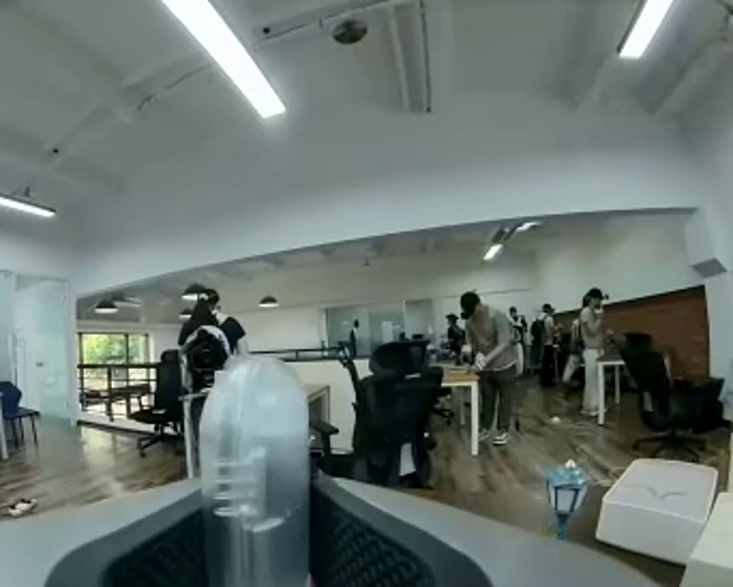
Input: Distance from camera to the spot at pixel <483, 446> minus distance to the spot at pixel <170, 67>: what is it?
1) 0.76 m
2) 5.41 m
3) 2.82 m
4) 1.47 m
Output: 1) 0.76 m
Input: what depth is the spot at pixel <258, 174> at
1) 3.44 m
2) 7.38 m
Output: 1) 3.44 m
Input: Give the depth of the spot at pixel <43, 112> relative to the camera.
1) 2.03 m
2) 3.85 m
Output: 1) 2.03 m
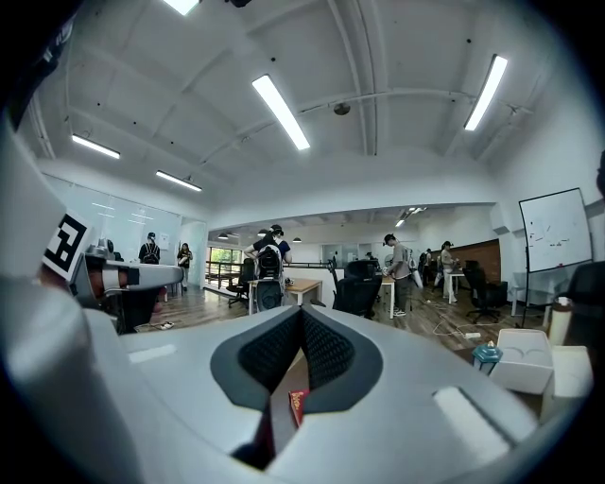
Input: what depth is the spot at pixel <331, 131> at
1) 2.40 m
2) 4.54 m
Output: 1) 2.40 m
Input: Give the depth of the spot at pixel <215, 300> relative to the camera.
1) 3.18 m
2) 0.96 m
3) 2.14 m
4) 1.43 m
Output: 1) 3.18 m
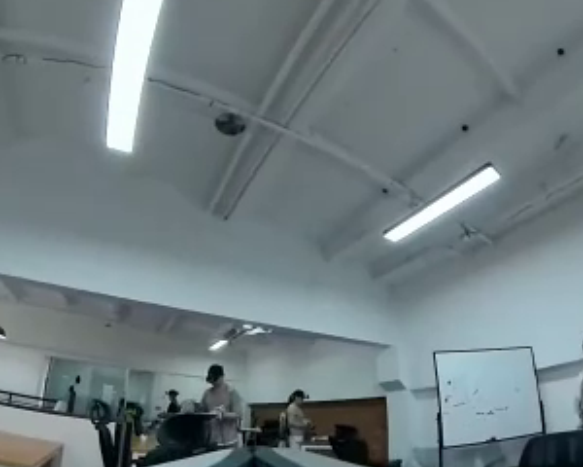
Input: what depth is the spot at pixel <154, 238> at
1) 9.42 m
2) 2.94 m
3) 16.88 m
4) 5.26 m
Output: 2) 2.94 m
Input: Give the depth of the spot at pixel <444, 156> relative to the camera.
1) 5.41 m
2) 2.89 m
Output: 2) 2.89 m
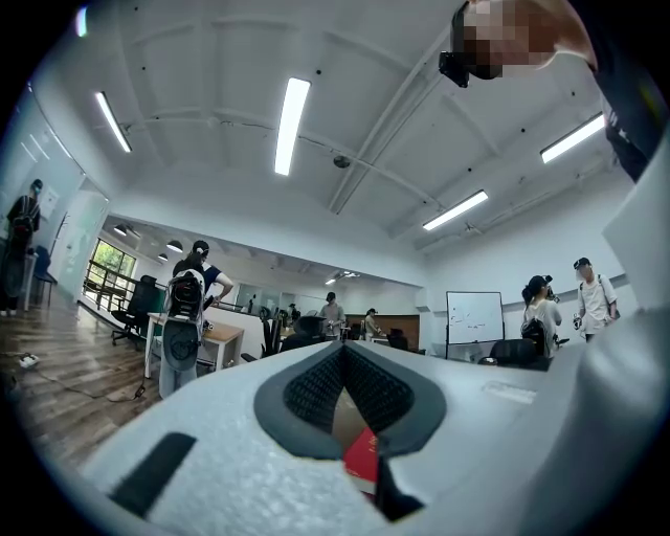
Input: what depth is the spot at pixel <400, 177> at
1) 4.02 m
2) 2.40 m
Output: 2) 2.40 m
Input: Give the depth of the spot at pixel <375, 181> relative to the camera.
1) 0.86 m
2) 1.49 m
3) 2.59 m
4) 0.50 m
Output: 3) 2.59 m
